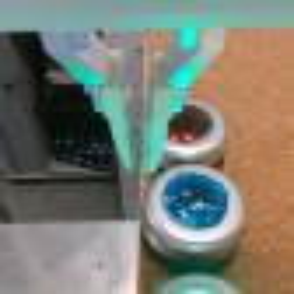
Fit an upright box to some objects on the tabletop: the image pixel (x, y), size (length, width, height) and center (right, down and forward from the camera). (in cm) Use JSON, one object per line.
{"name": "silver tin with blue top", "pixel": [194, 215], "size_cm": [6.4, 6.4, 4.3], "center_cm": [3.1, 4.9, 25.1]}

